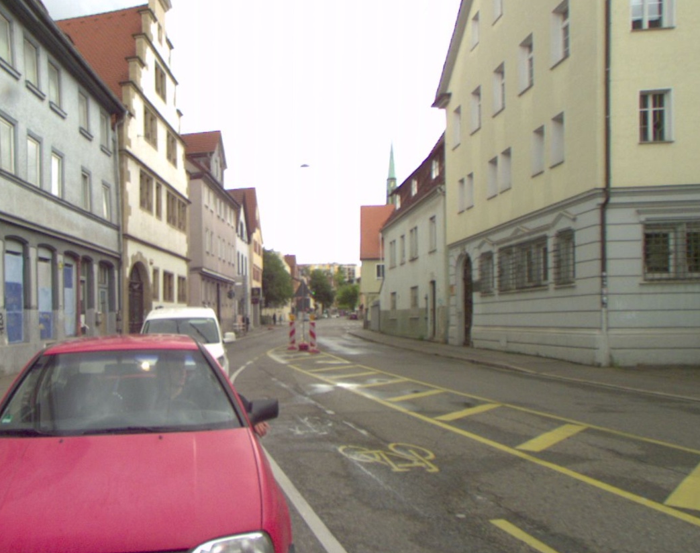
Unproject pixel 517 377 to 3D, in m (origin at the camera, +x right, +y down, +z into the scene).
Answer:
(3.85, 2.58, 16.95)

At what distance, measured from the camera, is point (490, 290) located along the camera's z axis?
25.5m

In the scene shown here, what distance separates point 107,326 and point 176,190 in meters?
10.7

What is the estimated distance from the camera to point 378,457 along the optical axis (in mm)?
7186

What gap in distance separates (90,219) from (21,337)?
6.34m

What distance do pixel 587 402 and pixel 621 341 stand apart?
5.67 metres

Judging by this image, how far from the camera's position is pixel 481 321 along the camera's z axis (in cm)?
2593

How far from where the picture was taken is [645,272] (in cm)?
1812

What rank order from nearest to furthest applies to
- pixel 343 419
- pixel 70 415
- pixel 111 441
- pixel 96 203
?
pixel 111 441 < pixel 70 415 < pixel 343 419 < pixel 96 203

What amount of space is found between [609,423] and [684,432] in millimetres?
906

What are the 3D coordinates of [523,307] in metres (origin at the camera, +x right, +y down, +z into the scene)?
(5.17, 1.08, 22.33)

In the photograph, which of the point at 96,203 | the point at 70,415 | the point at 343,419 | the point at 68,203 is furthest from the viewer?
the point at 96,203

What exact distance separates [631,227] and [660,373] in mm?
3724

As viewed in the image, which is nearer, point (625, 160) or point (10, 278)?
point (10, 278)

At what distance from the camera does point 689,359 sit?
1802cm

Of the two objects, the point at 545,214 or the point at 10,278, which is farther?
the point at 545,214

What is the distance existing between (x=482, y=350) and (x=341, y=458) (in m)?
18.8

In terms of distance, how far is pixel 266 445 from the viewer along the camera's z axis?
11.3ft

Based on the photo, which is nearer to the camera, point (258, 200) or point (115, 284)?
point (115, 284)

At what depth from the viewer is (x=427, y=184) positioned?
3626 cm

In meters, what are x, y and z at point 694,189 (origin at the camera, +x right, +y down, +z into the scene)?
(7.92, -2.02, 18.22)

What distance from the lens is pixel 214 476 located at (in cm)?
290

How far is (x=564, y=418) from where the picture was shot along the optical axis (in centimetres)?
1055
